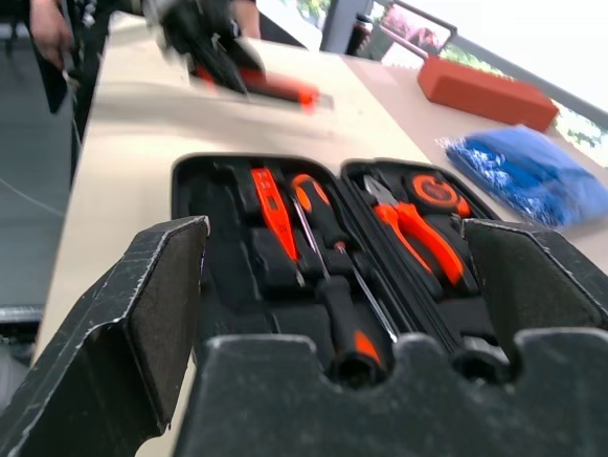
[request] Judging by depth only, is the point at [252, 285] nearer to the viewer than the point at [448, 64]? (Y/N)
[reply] Y
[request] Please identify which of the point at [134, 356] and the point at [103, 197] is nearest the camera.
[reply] Looking at the point at [134, 356] and the point at [103, 197], the camera sits closer to the point at [134, 356].
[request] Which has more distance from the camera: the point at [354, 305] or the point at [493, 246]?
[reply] Ranking the point at [493, 246] and the point at [354, 305] by depth, the farther comes out as the point at [354, 305].
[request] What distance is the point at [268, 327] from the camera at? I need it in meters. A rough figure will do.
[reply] The depth of the point at [268, 327] is 0.24 metres.
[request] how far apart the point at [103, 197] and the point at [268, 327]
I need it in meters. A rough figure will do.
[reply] The real-world distance between the point at [103, 197] and the point at [268, 327] is approximately 0.16 metres.
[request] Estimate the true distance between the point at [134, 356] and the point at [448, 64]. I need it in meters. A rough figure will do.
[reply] Measured point to point, the point at [134, 356] and the point at [448, 64] are 0.77 metres apart.
